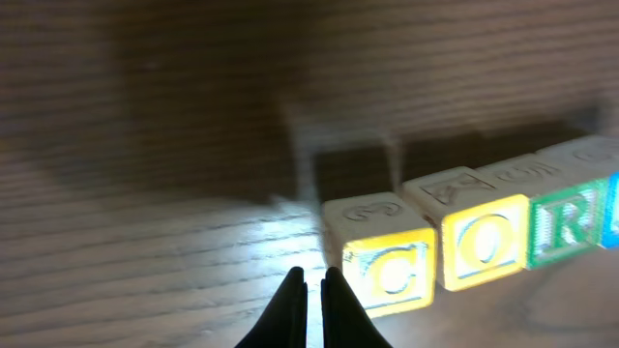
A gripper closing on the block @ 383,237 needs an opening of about 3.1 cm.
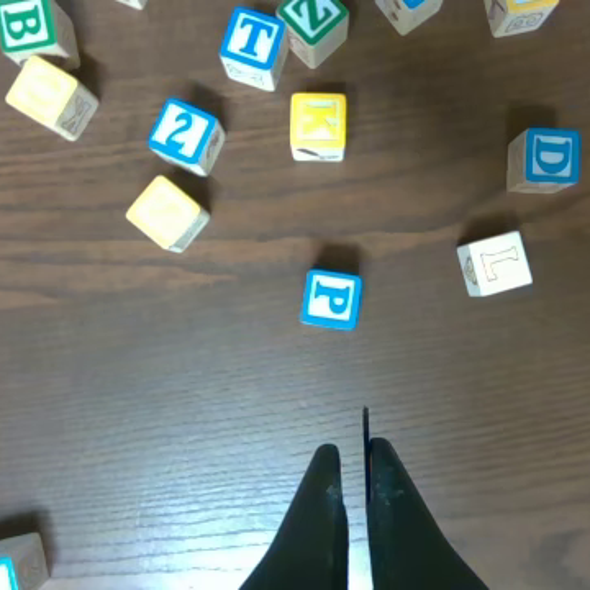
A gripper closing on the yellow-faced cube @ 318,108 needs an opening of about 3.1 cm.
